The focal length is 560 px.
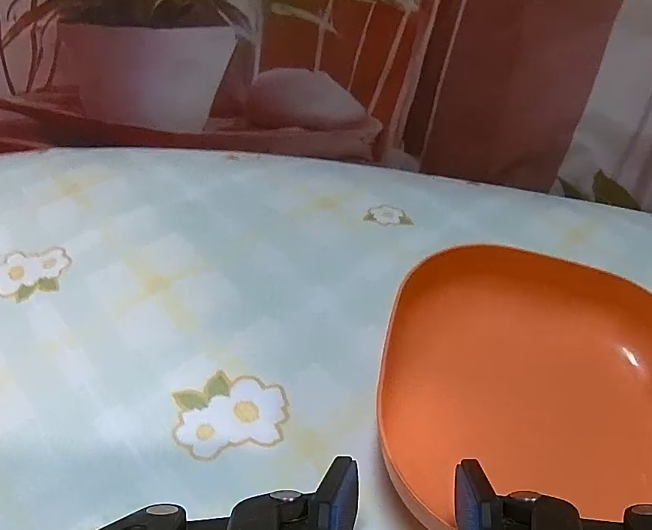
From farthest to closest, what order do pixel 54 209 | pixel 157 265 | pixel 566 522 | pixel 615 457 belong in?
pixel 54 209 → pixel 157 265 → pixel 615 457 → pixel 566 522

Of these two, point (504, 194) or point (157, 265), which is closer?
point (157, 265)

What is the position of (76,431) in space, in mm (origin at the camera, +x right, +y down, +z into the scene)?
(-100, 62, 199)

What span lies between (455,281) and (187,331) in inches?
4.64

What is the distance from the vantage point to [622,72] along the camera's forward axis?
363 millimetres

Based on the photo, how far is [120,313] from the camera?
0.808 feet

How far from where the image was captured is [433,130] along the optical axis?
0.424 m

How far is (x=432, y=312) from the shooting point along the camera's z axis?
0.732ft

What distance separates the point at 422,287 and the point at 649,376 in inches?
4.32

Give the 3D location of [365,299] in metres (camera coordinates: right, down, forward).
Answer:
(0.019, 0.016, 0.264)

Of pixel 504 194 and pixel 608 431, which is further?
pixel 504 194

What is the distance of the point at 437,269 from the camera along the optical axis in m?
0.224

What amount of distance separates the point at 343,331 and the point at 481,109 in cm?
24.3

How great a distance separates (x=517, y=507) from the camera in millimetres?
97

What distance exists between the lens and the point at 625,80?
36.7 centimetres

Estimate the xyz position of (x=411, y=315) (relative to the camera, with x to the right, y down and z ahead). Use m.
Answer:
(0.033, 0.020, 0.216)

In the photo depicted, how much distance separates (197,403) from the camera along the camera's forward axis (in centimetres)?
21.4

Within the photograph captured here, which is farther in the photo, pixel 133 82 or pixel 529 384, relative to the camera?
pixel 133 82

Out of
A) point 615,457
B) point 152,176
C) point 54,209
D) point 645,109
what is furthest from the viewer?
point 645,109

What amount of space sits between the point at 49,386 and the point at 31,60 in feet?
1.002

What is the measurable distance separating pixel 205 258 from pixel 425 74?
22.0 centimetres

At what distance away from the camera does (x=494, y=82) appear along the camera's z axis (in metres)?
0.389

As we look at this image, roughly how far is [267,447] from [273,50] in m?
0.285
